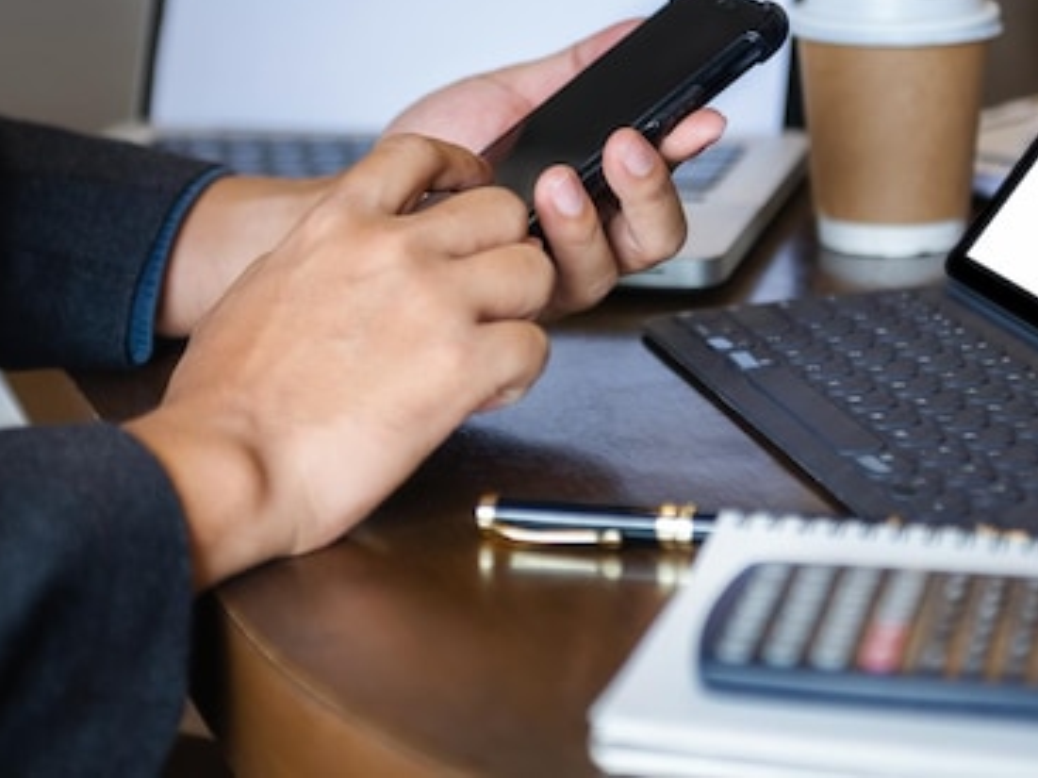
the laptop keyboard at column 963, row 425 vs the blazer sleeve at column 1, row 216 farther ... the blazer sleeve
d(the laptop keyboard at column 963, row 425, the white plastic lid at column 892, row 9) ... 0.3 meters
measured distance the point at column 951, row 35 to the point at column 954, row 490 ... 0.3 meters
